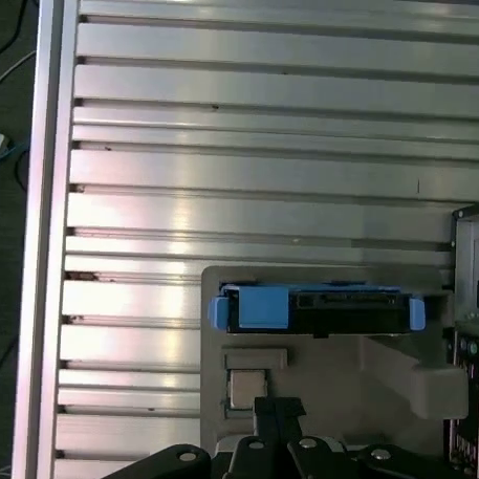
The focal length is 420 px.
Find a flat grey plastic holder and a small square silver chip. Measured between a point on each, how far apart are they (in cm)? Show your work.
Flat grey plastic holder: pixel (334, 367), depth ≈ 37.0 cm
Small square silver chip: pixel (247, 388), depth ≈ 35.8 cm
Offset in the image plane ≈ 7.9 cm
Depth offset = 37.0 - 35.8 = 1.2 cm
Straight-line distance = √(offset in the image plane² + depth offset²) = √(7.9² + 1.2²) = 8.0 cm
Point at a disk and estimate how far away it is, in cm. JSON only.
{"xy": [319, 310], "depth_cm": 22.4}
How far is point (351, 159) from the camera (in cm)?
38.8
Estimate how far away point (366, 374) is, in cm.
37.1
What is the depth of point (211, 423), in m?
0.363
